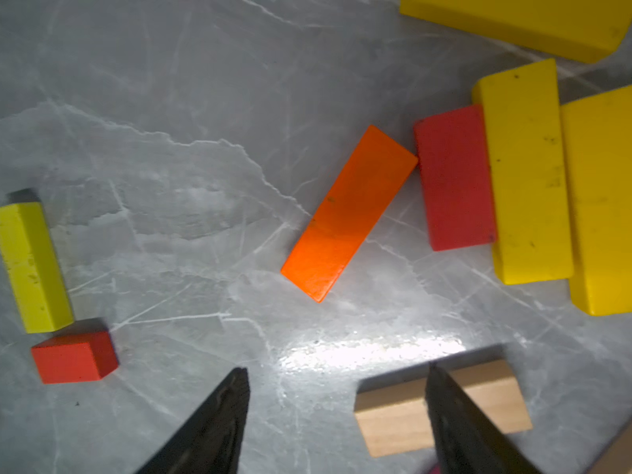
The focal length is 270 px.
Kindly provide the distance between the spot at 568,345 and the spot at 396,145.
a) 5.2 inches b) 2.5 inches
a
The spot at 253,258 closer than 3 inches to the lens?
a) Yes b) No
b
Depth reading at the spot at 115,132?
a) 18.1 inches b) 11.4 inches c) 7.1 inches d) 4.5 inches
c
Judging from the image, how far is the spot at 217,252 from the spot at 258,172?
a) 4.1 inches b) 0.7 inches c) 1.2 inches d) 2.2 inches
d
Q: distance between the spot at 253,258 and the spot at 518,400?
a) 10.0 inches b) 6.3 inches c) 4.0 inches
b
